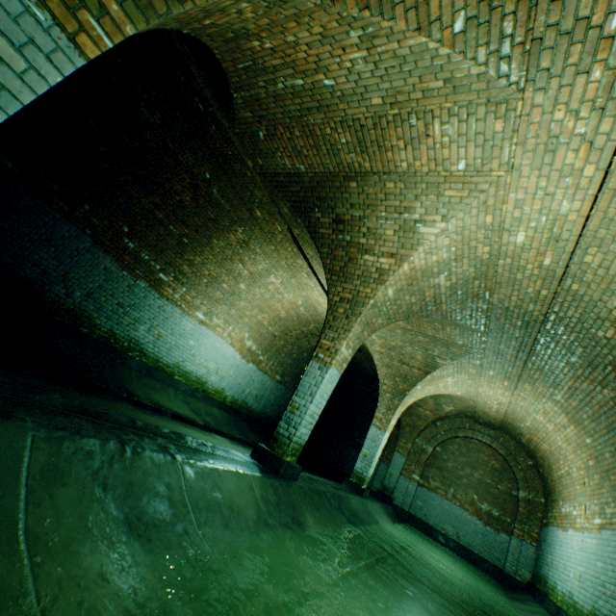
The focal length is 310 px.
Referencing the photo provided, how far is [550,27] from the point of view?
2.44 m

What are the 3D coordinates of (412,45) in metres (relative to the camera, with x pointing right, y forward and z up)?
(0.96, 2.83, 2.41)

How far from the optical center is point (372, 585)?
156 inches

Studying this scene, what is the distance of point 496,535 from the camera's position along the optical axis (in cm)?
1076

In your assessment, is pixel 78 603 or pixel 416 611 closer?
pixel 78 603

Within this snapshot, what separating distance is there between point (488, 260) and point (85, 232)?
24.5ft

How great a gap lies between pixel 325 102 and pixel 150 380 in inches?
285

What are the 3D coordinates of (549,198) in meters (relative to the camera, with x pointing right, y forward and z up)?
(2.78, 3.56, 1.26)

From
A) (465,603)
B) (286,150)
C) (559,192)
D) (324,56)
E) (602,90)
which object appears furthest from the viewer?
(465,603)

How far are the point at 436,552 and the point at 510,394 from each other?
6049 mm

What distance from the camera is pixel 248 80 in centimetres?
394

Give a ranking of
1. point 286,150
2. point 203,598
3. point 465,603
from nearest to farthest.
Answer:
point 203,598 < point 286,150 < point 465,603

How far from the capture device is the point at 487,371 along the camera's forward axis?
8.01m

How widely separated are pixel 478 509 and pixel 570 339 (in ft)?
30.1

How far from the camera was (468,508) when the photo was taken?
11.4 m

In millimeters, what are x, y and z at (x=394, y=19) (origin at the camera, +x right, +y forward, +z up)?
(730, 2611, 2444)

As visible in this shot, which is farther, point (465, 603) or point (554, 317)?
point (465, 603)

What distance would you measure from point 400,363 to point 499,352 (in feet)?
9.28

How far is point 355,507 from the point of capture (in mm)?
6961

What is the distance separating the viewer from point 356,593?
3.47 m

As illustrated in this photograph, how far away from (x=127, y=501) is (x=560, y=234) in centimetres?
521

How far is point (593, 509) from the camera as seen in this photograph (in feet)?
21.1
